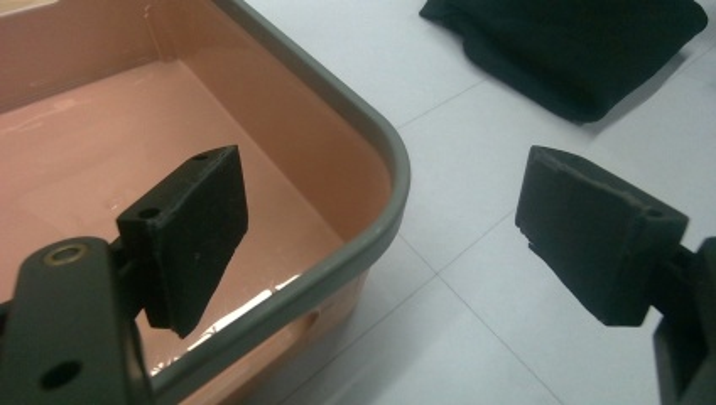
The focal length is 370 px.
* **farther one between point 83,95 and point 465,73:** point 465,73
* **depth at the black cloth seen at 573,43 (m):** 0.28
* **closer to camera (point 321,115 vs point 392,294):** point 321,115
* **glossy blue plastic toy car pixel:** Not found.
